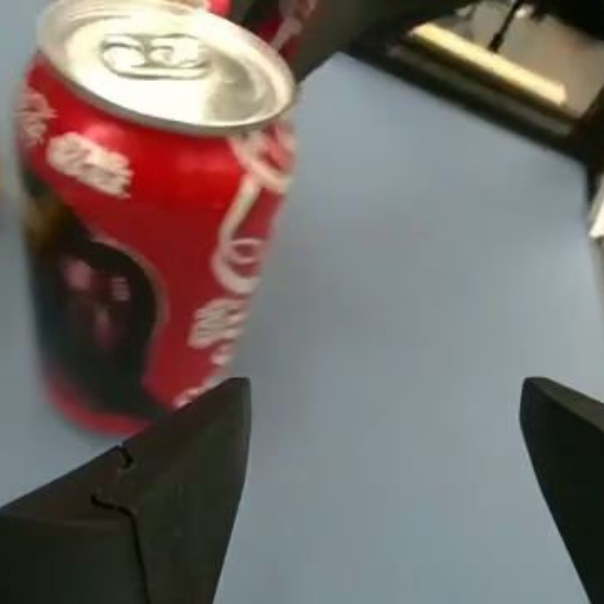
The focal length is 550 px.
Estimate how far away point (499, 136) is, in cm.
48.3
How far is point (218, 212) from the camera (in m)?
0.128
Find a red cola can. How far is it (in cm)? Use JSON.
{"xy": [155, 143], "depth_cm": 11.7}
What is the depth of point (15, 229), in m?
0.236
